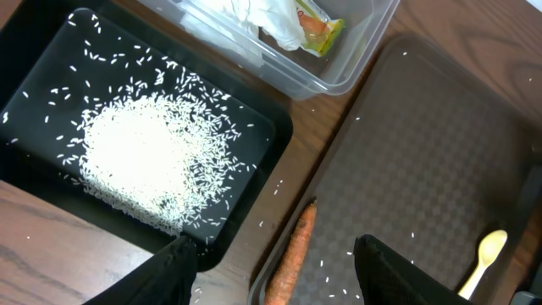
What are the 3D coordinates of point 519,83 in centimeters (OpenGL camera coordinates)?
(35.7, 10.1, -39.4)

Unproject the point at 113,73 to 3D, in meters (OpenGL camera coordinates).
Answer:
(-0.168, 0.084, -0.288)

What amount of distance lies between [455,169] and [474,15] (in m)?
0.217

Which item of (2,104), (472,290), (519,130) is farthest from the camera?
(519,130)

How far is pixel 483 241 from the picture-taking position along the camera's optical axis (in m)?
0.368

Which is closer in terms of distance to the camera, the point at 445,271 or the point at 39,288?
the point at 39,288

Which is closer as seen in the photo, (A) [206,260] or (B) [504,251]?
(A) [206,260]

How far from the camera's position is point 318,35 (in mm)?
322

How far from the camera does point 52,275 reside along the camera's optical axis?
27.8cm

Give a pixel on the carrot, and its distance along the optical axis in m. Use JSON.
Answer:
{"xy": [298, 233], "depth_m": 0.309}

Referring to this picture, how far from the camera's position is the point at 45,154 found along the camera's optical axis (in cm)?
27.5

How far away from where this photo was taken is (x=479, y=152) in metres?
0.378

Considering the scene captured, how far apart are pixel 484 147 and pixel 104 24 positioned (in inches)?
19.64

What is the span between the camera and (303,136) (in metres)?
0.331

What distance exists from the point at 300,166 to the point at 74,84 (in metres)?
0.257

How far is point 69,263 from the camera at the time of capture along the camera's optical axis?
281mm

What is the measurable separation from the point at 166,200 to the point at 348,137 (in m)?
0.224

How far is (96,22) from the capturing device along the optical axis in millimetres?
285
